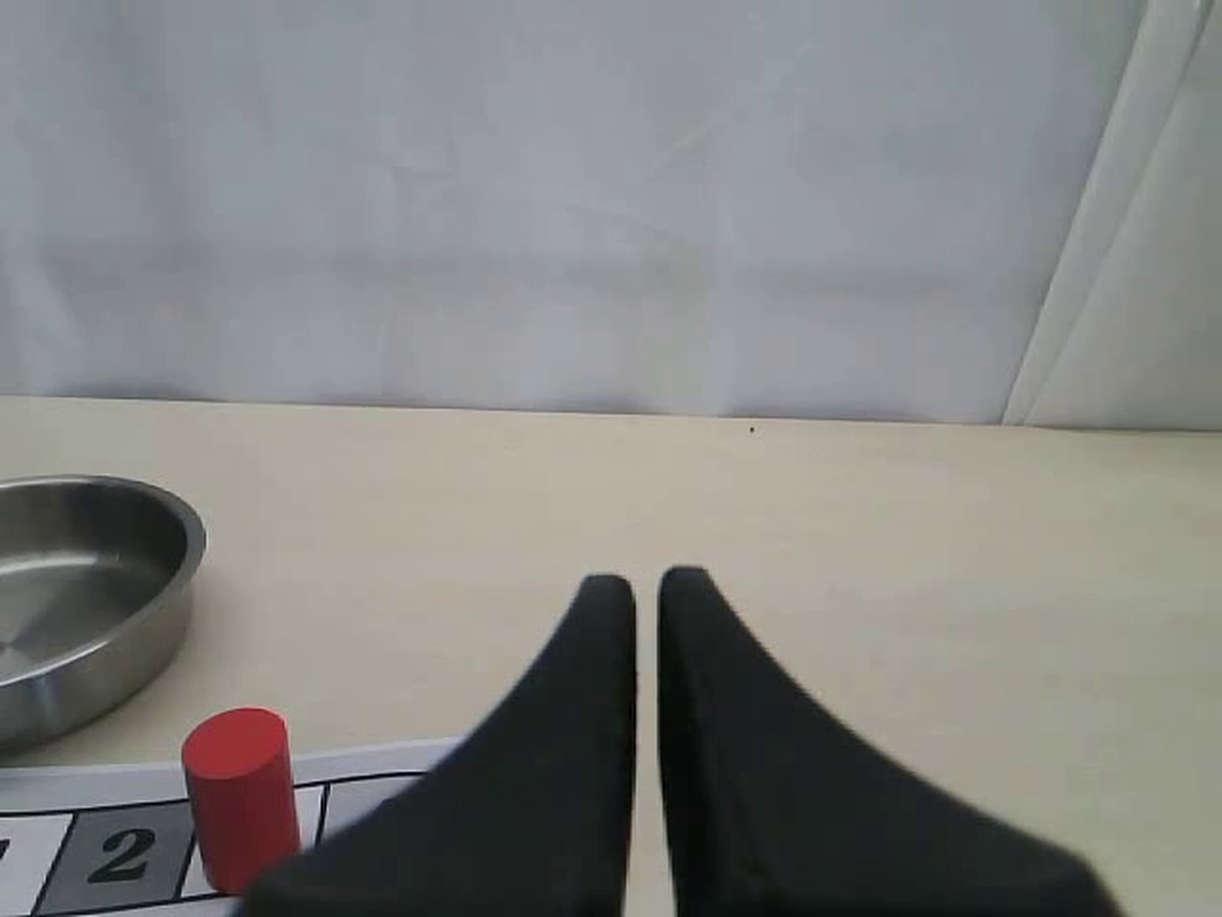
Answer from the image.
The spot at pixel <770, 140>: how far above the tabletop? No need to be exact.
21 centimeters.

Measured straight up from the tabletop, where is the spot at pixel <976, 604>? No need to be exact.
0 centimeters.

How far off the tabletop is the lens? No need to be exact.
30 centimeters.

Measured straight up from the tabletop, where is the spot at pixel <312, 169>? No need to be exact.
17 centimeters.

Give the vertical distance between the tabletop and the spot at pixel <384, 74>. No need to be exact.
24 centimeters.

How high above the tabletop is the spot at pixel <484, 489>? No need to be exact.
0 centimeters.

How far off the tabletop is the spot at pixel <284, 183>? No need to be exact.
16 centimeters.

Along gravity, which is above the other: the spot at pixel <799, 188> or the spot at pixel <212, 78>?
The spot at pixel <212, 78>.

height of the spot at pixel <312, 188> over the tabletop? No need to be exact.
16 centimeters.

